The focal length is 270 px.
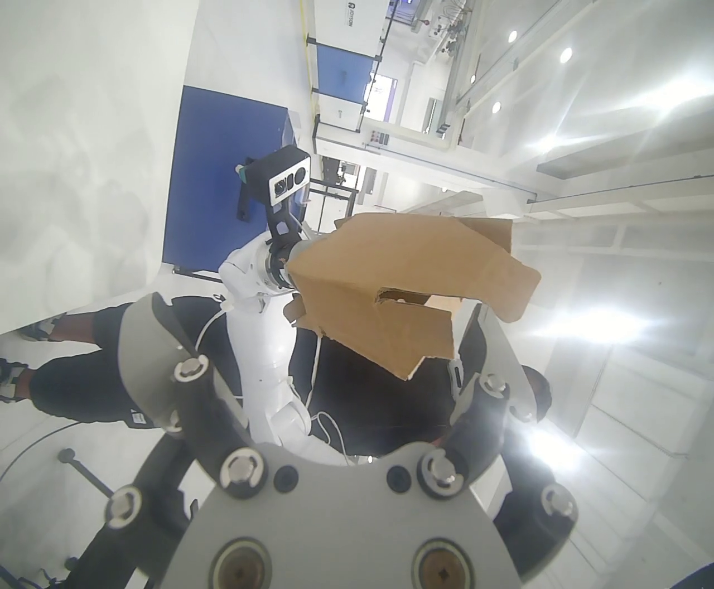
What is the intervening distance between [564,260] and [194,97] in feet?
20.038

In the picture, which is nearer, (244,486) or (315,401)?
(244,486)

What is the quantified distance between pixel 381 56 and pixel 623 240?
470.8cm

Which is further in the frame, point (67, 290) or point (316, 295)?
point (67, 290)

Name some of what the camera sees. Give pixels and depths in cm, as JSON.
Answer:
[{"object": "carton", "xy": [401, 279], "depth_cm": 12.9}]

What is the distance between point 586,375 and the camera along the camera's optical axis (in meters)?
4.224

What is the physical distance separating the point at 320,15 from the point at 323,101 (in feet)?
5.325

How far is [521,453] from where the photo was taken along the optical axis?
0.232 ft

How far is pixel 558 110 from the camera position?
13.174 feet

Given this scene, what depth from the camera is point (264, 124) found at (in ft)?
1.916

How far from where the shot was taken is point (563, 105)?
3912 millimetres

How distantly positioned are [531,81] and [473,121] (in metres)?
1.387

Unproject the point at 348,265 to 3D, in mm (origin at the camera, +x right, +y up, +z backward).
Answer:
(1, 17, -152)

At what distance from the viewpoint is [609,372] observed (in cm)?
400.9

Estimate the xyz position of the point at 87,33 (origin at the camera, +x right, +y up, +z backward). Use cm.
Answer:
(-27.6, 27.8, -24.0)

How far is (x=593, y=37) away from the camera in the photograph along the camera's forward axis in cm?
318.7

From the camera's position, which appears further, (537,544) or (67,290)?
(67,290)

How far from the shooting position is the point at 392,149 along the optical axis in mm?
5393
